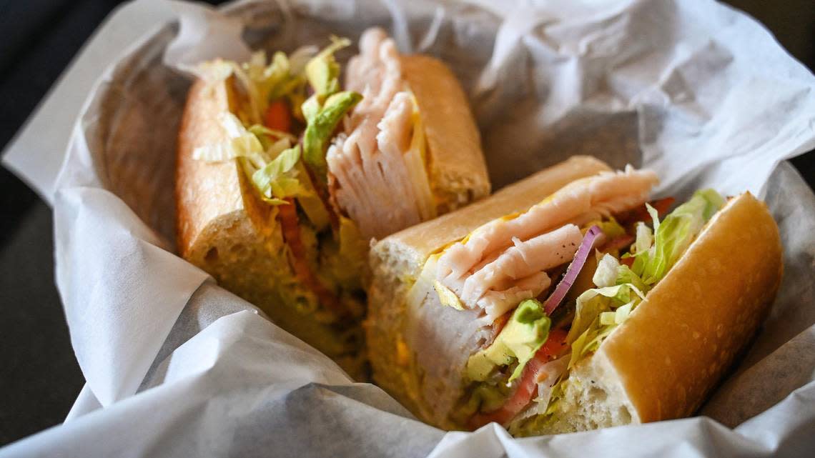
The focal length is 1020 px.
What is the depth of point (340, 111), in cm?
35.4
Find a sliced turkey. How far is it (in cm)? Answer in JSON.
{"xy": [379, 146], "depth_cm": 34.2}
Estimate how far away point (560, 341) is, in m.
0.307
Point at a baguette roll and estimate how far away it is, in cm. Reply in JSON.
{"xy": [564, 367], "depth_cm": 30.3}
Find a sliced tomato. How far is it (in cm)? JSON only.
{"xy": [302, 259], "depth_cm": 36.7}
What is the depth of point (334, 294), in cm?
38.1
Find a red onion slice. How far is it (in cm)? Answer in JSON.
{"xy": [572, 270], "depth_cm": 31.4}
